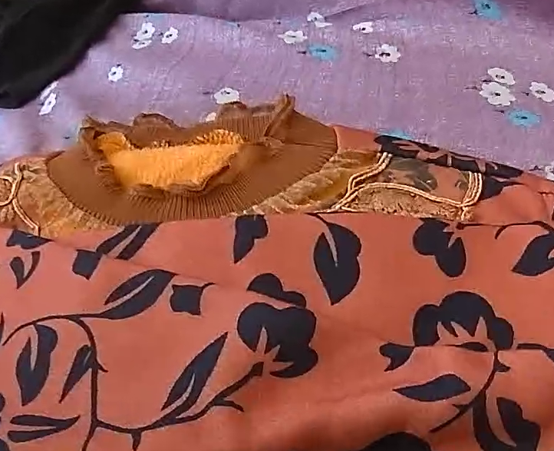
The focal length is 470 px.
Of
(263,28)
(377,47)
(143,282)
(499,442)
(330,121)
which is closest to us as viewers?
(499,442)

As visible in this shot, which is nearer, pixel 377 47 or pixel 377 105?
pixel 377 105

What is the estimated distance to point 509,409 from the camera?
0.106 meters

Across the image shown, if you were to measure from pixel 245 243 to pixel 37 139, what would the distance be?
233 mm

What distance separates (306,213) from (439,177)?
0.216ft

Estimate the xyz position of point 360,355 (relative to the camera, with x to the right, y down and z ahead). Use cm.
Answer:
(2.4, 3.5, 12.7)

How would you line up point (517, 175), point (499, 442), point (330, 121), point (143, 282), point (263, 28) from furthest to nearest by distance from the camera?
1. point (263, 28)
2. point (330, 121)
3. point (517, 175)
4. point (143, 282)
5. point (499, 442)

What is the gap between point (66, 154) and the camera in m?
0.253

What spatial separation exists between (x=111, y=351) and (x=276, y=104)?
0.156 m

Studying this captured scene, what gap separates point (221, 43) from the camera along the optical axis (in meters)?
0.360

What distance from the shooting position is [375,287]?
15.2cm

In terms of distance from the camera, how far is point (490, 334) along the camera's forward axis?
13.2 centimetres

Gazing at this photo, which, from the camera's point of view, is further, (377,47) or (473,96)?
(377,47)

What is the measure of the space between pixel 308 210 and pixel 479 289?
2.93 inches

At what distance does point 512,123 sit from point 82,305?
0.242 m

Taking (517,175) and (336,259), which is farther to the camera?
(517,175)

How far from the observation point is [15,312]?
0.157 metres

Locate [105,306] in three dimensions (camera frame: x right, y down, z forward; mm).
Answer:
(-58, 27, 152)

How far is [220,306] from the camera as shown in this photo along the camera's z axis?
0.143 m

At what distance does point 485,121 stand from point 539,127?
0.035 m

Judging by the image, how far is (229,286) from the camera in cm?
16.2

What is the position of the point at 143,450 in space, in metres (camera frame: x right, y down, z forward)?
(-0.033, 0.056, 0.106)

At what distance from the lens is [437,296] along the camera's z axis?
5.77 inches
